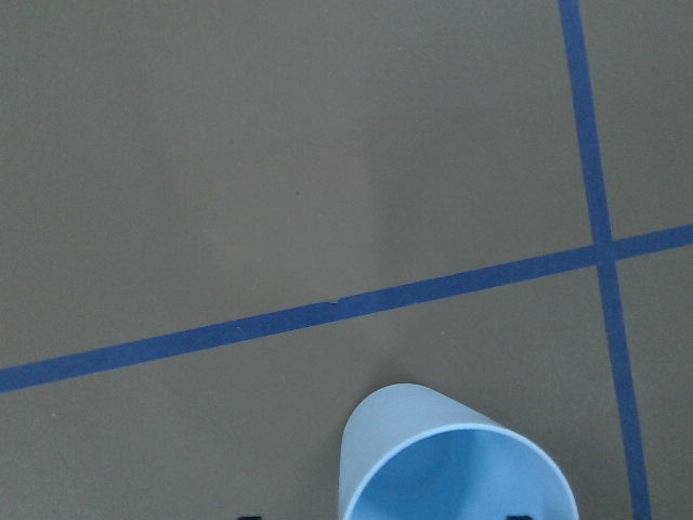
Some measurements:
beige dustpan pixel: not in this picture
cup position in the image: [455, 466]
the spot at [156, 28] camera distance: 21 cm
